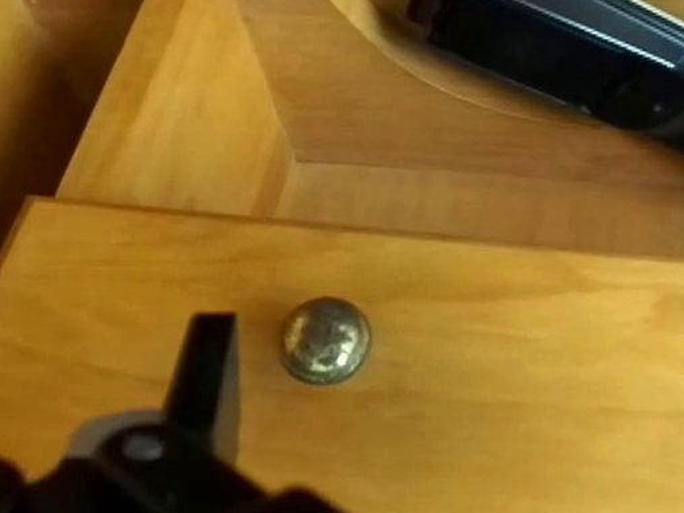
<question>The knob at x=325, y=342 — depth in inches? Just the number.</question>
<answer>8.7</answer>
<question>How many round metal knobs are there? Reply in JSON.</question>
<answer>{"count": 1}</answer>
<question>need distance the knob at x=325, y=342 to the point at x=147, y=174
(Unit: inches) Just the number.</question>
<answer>5.4</answer>
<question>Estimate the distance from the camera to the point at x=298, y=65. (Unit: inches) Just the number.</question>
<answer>16.2</answer>
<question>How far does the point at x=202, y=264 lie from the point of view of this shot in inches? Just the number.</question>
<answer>10.2</answer>
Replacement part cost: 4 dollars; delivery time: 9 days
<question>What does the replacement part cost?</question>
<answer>The replacement part costs 4 dollars.</answer>
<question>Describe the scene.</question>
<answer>The photo shows a close view of light, warm-toned wooden furniture with a round metal knob on its front. A shiny dark object is at the top right, partly out of view. Part of a black gripper reaches in from the lower left.</answer>
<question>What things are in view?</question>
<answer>In view are wooden furniture, a round metal knob, a shiny dark object and part of a black gripper.</answer>
